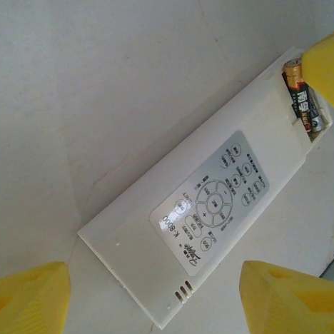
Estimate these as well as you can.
- With respect to the TCP, which is closer, the remote control near x=207, y=207 or the dark battery near x=303, y=103?
- The answer is the remote control.
